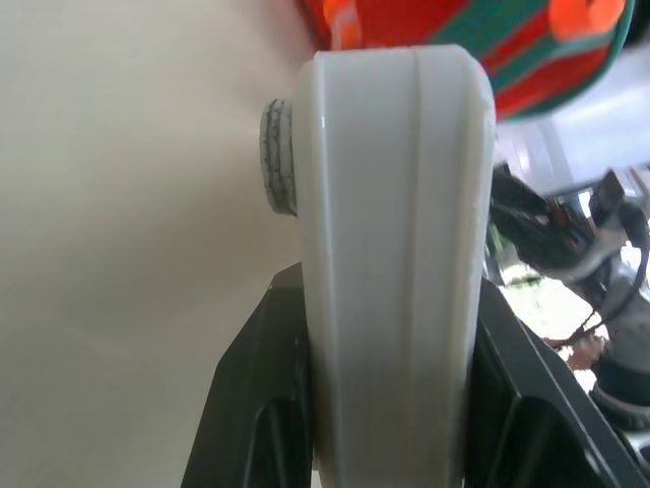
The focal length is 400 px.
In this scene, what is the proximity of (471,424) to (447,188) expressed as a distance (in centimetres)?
3.6

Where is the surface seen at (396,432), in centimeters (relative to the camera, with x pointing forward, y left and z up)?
(6.1, -1.1, -2.9)

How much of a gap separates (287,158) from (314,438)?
0.045 m

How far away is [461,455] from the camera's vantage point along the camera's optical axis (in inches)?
2.44

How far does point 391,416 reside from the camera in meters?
0.061

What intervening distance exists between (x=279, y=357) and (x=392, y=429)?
2.1 cm

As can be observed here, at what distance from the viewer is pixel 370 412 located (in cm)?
6.1

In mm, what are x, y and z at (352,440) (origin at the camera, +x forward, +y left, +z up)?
(63, -5, -30)

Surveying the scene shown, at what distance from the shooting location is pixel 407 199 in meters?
0.056

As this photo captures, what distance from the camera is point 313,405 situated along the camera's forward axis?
63mm

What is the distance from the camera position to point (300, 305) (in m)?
0.068

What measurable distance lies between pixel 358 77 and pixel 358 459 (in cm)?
5.7

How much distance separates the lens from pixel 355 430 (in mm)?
62

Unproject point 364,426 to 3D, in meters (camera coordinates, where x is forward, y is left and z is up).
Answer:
(0.062, -0.006, -0.028)

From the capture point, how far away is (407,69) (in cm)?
5.4

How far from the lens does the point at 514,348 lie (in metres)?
0.057
